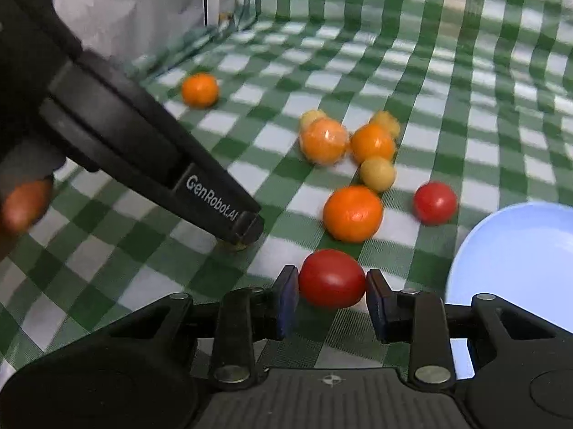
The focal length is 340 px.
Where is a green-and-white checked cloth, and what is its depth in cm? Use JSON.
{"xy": [527, 33], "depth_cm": 42.4}
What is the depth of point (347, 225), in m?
0.21
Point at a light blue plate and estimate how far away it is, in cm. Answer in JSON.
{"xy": [549, 259], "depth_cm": 20.8}
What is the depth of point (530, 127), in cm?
34.0
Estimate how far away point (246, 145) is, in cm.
28.6
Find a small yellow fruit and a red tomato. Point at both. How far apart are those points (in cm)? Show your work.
Small yellow fruit: pixel (377, 172), depth ≈ 25.5 cm
Red tomato: pixel (331, 279), depth ≈ 13.2 cm
Offset in the image plane ≈ 6.1 cm
Depth offset = 25.5 − 13.2 = 12.3 cm
Straight-line distance = √(offset in the image plane² + depth offset²) = √(6.1² + 12.3²) = 13.7 cm
